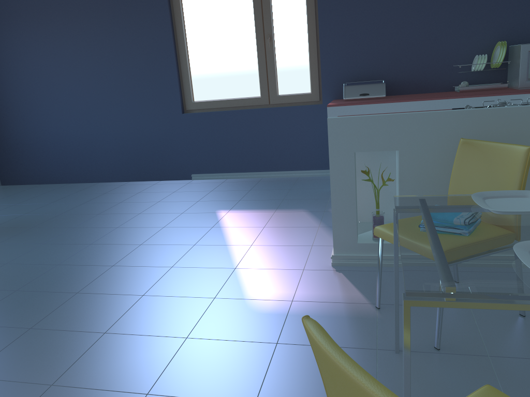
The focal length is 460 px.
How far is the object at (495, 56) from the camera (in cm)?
388.1
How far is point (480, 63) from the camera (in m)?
3.897
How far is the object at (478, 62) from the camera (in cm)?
392.1
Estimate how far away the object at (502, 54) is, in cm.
387.3
